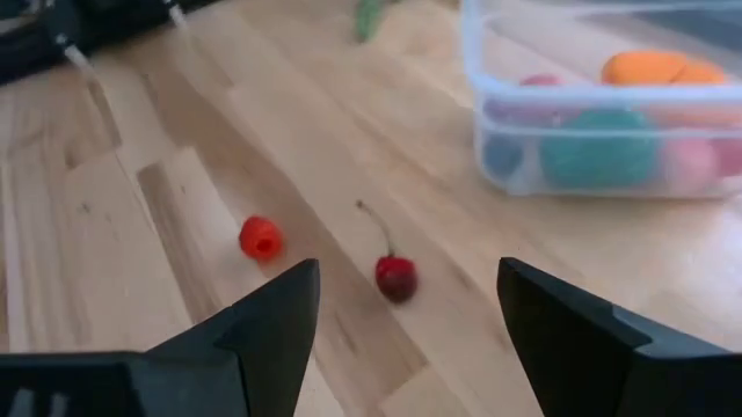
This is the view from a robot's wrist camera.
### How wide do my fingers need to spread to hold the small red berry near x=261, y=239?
~24 millimeters

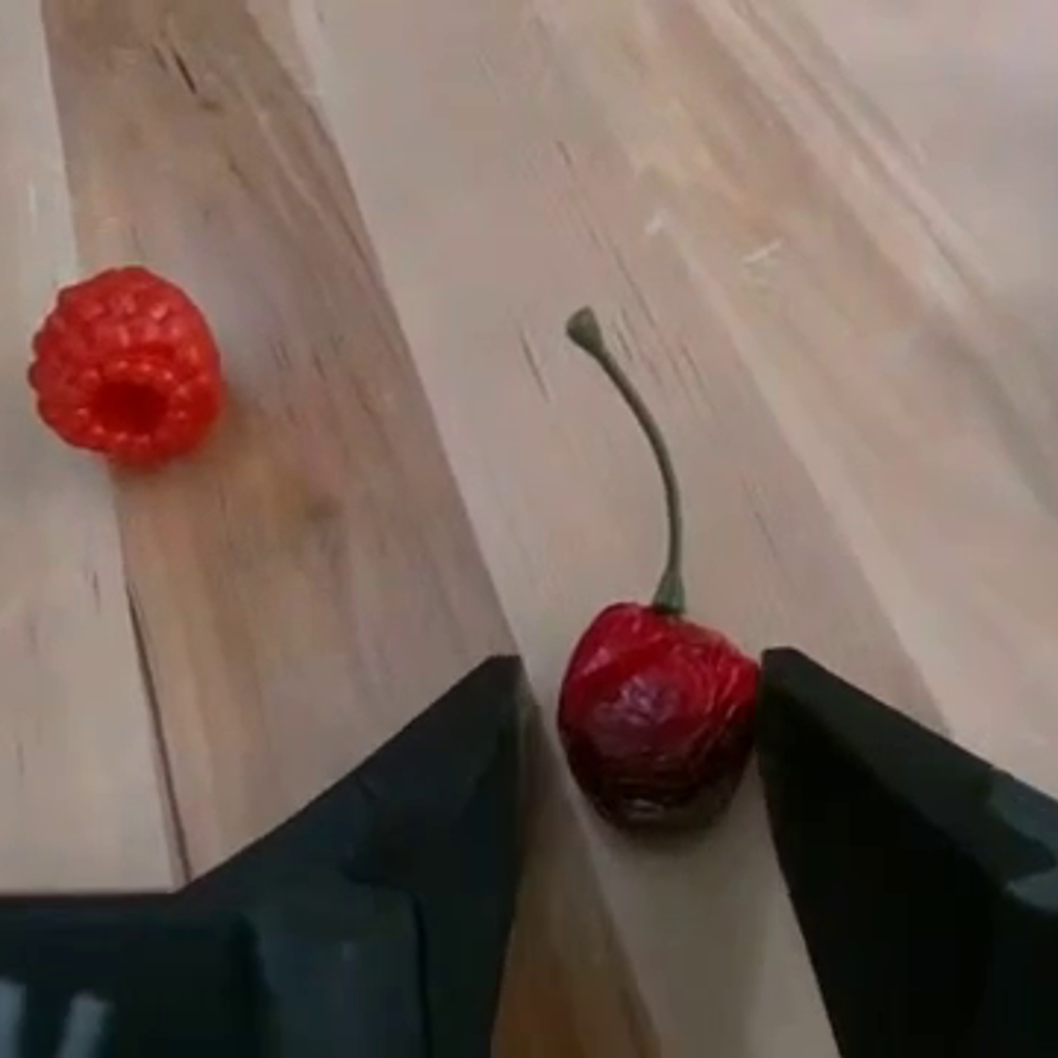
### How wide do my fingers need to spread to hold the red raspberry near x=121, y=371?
~22 millimeters

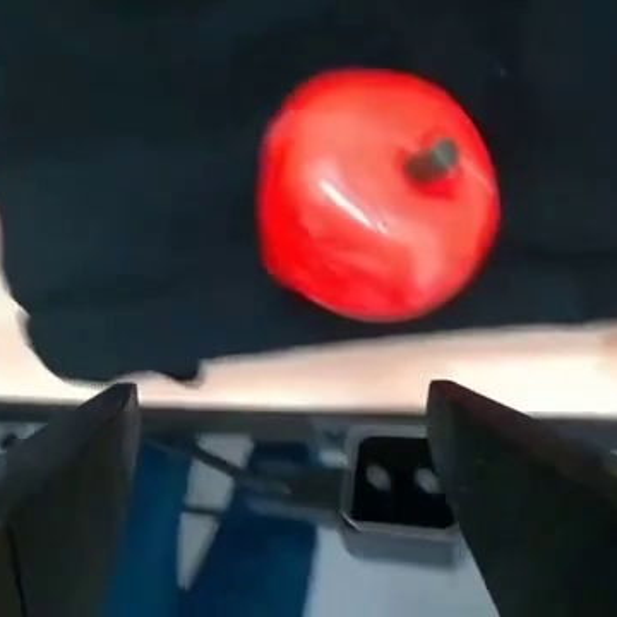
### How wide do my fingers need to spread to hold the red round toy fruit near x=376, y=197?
~53 millimeters

